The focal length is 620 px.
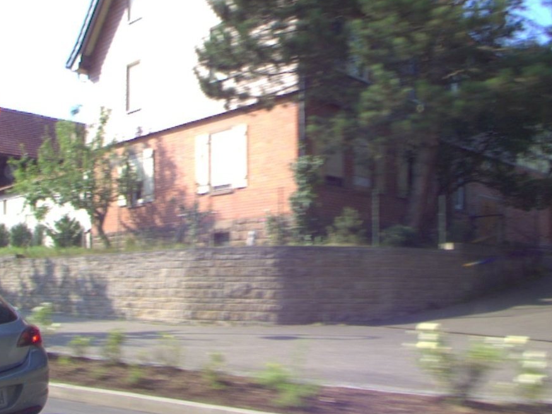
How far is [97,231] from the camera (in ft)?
73.7

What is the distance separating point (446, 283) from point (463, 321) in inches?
81.0

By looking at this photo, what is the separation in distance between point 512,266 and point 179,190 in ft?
32.6

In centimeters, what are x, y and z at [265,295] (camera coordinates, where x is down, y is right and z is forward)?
(183, -24, 1329)

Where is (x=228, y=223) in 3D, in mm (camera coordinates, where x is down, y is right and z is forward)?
(467, -1358, 17529)

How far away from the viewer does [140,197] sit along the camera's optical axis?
21551mm

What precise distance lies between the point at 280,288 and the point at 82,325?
15.0ft

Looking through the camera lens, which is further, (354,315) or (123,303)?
(123,303)

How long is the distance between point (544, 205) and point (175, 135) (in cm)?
1098

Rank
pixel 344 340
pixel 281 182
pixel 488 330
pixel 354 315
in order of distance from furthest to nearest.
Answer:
pixel 281 182 → pixel 354 315 → pixel 488 330 → pixel 344 340

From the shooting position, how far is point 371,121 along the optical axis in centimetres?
1176

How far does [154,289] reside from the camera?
14845 millimetres

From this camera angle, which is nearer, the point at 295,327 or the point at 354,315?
the point at 295,327

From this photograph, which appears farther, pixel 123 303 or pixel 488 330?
pixel 123 303

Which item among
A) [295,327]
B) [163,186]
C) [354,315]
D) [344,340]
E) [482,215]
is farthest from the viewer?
[482,215]

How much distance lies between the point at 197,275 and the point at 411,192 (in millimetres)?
7539

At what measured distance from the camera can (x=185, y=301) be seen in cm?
1403

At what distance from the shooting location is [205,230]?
18211 mm

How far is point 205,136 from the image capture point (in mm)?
18528

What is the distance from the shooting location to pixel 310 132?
1330 cm

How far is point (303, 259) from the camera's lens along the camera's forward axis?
13.3 meters

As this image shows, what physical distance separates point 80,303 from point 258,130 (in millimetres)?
6791

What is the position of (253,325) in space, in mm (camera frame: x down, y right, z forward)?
(2429, -474, 12983)
